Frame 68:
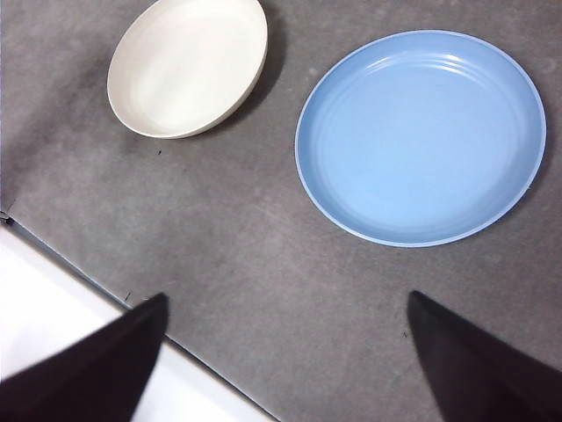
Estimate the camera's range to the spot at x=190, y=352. Approx. 14.3 inches.
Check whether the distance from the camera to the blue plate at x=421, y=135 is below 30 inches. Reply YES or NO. YES.
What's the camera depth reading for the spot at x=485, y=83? Approx. 13.6 inches.
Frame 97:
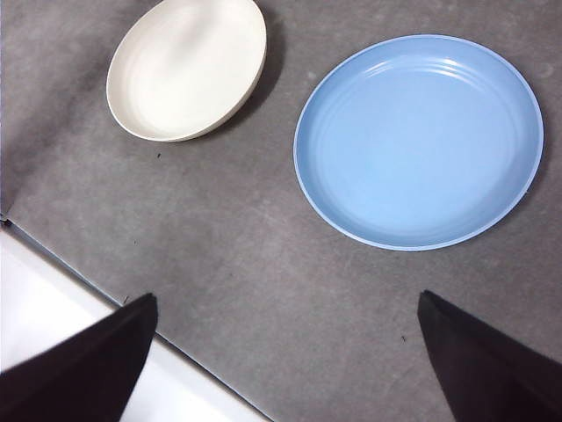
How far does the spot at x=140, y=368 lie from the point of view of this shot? Approx. 4.4 inches.
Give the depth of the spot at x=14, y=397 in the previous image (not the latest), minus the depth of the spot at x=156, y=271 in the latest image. -12.9 inches.
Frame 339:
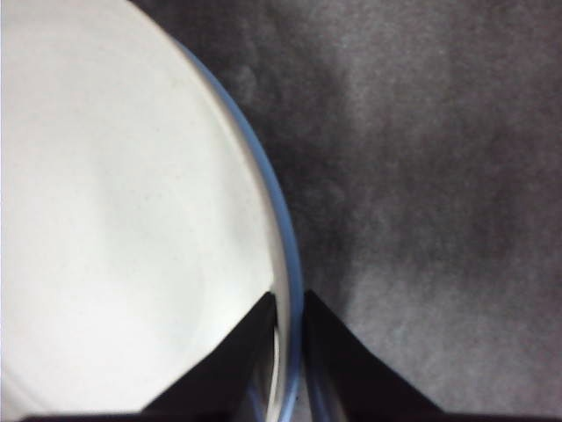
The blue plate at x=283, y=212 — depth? Approx. 4.7 inches.
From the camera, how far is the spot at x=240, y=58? Approx. 5.6 inches.
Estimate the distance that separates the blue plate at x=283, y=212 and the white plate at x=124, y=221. Approx. 3.1 inches.
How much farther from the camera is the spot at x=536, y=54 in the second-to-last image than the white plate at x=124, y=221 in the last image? 7.4 inches.
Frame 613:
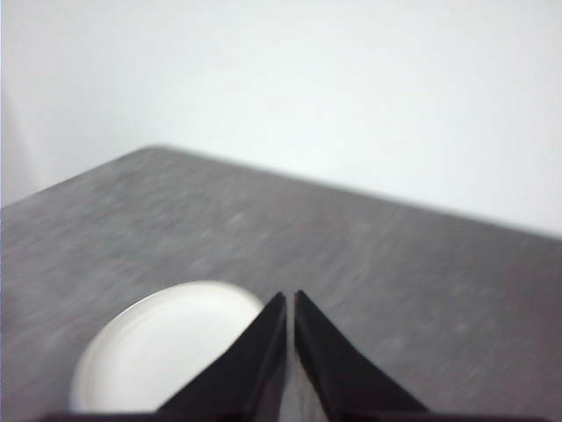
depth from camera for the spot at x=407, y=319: Approx. 19.8 inches.
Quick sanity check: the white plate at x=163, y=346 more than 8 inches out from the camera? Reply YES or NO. YES.
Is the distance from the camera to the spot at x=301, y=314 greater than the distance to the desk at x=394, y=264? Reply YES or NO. NO.
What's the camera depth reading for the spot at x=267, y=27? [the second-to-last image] Approx. 5.4 inches.
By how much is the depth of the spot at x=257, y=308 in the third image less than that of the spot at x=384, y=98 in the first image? 10.5 inches.
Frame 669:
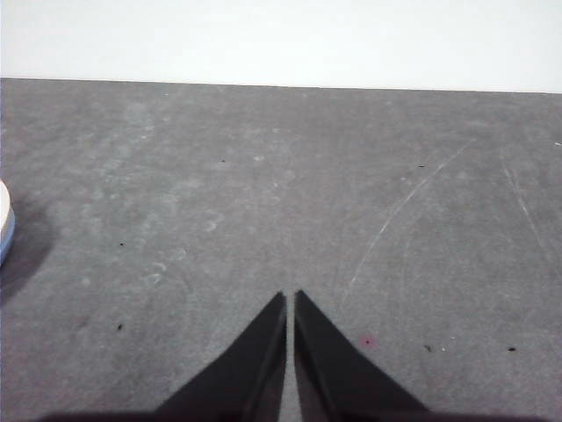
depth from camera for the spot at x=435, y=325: Approx. 10.4 inches.
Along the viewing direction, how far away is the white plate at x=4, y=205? Approx. 11.8 inches.
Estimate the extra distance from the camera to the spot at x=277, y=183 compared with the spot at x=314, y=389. Approx. 12.9 inches.
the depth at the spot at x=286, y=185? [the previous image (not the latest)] Approx. 32.4 inches.
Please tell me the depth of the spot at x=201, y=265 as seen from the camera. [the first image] Approx. 15.1 inches.
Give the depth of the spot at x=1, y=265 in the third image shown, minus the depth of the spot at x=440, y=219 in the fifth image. -7.2 inches.
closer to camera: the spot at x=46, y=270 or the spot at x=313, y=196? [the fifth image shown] The spot at x=46, y=270.
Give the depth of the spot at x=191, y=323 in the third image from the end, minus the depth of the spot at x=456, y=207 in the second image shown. -6.7 inches.
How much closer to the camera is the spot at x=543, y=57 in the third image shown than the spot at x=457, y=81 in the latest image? 22.2 inches.
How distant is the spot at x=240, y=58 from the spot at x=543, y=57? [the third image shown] Approx. 3.8 inches.
